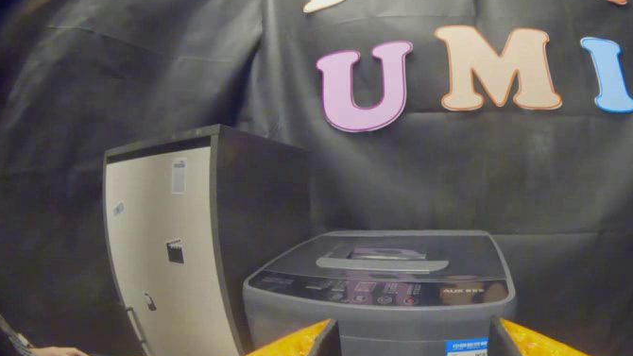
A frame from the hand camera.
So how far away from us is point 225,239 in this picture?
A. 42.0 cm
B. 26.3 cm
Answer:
A.
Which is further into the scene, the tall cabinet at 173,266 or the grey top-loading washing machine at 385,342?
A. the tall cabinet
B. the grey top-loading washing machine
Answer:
A.
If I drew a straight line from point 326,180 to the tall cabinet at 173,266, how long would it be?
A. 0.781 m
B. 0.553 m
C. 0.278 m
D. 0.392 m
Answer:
B.
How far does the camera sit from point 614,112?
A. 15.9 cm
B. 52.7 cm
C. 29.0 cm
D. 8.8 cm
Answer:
B.
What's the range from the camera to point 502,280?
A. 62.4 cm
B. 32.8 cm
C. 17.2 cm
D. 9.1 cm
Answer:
B.
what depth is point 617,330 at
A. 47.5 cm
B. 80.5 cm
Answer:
A.
